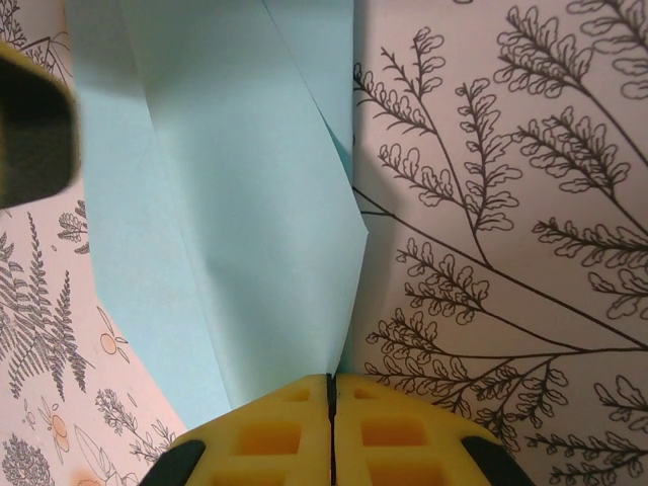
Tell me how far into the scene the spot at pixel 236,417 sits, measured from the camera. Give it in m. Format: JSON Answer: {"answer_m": 0.07}
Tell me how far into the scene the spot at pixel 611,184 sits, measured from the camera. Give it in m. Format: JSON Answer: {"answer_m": 0.06}
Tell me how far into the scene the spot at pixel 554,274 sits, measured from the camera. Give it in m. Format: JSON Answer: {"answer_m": 0.07}
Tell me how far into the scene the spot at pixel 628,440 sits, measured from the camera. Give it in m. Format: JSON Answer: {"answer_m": 0.07}
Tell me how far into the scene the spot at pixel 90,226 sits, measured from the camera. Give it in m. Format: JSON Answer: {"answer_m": 0.13}
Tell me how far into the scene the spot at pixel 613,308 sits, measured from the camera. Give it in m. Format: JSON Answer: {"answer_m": 0.06}
